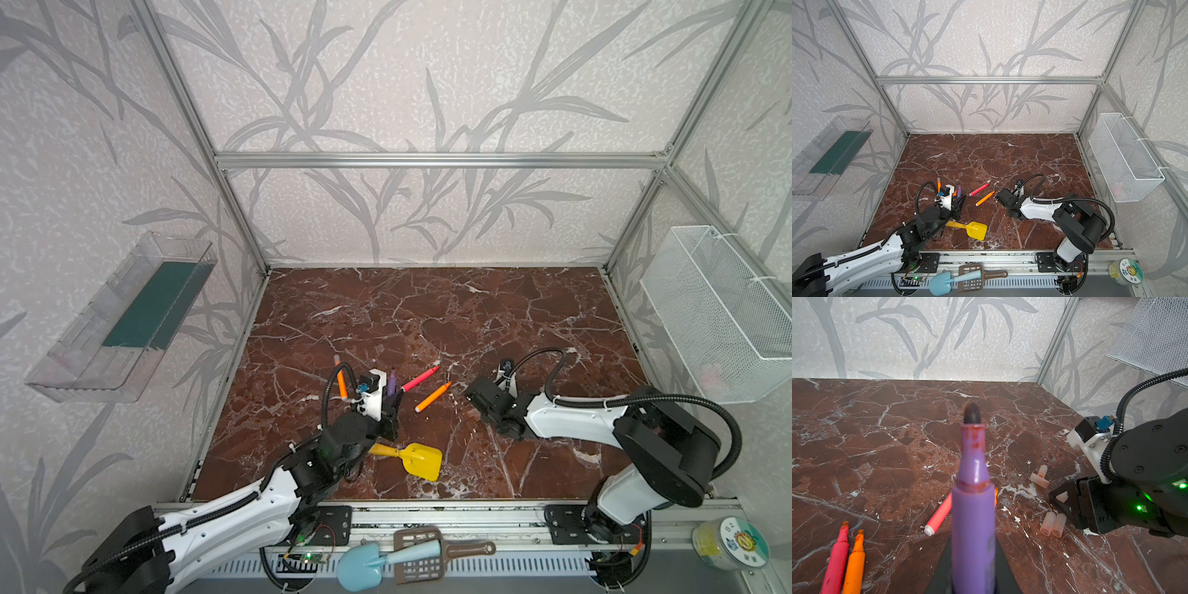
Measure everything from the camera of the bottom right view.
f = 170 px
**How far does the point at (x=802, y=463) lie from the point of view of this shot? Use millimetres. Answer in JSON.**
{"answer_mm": 230}

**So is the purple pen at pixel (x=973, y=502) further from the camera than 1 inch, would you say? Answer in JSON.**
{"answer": true}

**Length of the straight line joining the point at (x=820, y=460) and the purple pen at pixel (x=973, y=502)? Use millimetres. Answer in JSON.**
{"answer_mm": 326}

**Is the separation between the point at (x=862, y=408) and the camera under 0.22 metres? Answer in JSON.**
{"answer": false}

